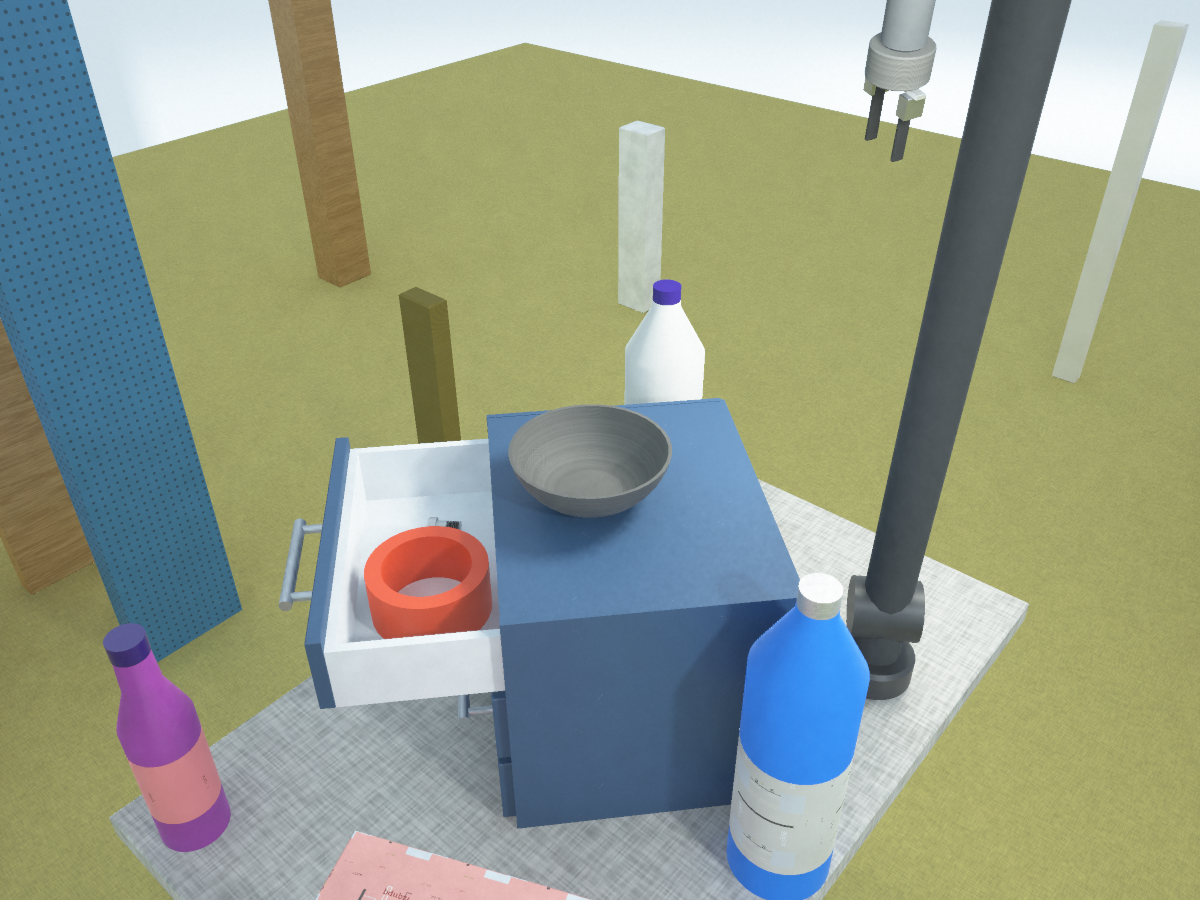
farther target (the point at column 543, row 587, the point at column 585, row 158) = point at column 585, row 158
measured distance the point at column 543, row 587 to the bowl at column 590, row 458 (mm) = 164
the bowl at column 590, row 458 depth value (mm) = 914
straight-line distance the bottle at column 165, row 746 to the point at column 290, row 276 (mm) = 3218
range the point at column 929, row 587 to the point at column 585, row 158 (mm) = 4009
the bottle at column 165, row 746 z distance from camera (mm) = 807
